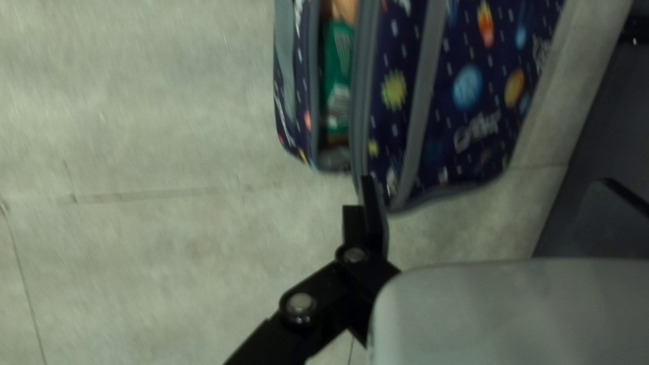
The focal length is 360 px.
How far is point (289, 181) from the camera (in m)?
0.330
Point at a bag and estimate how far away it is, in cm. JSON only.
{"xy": [451, 53], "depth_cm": 21.9}
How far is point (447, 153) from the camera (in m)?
0.256
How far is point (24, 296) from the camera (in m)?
0.275
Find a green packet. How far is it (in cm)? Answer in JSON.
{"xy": [339, 32], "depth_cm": 21.2}
